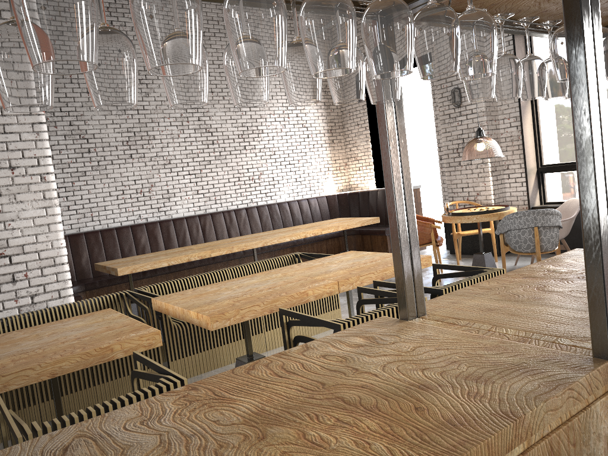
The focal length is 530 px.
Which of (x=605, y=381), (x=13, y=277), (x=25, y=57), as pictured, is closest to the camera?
(x=25, y=57)

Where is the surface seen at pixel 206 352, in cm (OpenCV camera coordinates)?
(-81, 113, 441)

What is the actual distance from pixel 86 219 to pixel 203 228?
175cm

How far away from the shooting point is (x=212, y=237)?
849 centimetres

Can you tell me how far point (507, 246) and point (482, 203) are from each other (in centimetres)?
224

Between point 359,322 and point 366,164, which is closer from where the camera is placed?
point 359,322

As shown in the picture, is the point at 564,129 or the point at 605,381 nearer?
the point at 605,381

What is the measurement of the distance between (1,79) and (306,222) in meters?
8.74

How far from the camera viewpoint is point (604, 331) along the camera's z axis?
112 cm

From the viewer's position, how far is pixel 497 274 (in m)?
3.58

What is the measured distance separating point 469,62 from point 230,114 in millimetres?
8481

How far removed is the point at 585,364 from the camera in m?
1.11

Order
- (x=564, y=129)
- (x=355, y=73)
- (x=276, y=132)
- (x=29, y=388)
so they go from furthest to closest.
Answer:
1. (x=276, y=132)
2. (x=564, y=129)
3. (x=29, y=388)
4. (x=355, y=73)

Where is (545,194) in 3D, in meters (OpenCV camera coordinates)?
(3.59, -0.34, 7.82)

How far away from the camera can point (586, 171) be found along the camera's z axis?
1.10 m

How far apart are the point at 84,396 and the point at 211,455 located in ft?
11.0

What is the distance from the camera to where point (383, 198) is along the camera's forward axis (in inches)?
374

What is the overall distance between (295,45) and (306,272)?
313 cm

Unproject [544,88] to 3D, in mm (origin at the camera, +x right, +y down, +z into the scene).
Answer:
(809, -435, 1773)

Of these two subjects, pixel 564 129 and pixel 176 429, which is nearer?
pixel 176 429

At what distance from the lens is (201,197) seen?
8.97 meters

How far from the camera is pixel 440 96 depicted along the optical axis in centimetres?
833

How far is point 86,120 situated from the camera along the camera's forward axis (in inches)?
311
